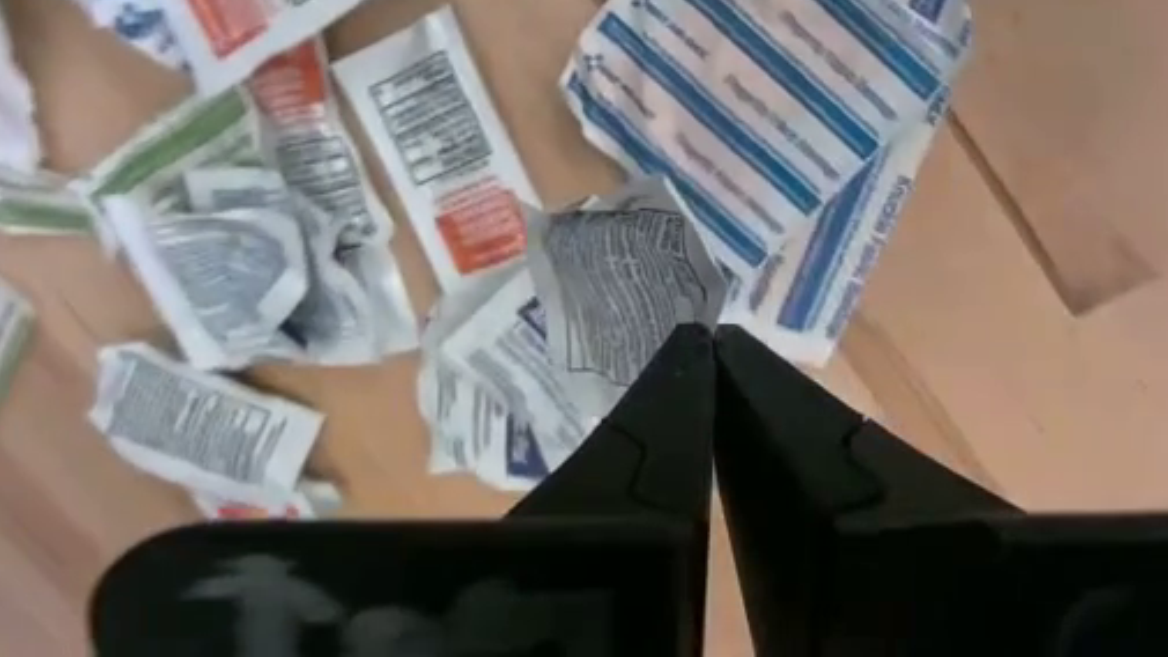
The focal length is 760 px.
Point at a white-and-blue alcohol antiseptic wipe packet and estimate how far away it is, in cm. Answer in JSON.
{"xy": [773, 52], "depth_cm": 15.4}
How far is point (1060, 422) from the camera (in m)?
0.166
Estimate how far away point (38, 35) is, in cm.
17.7
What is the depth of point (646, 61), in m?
0.158
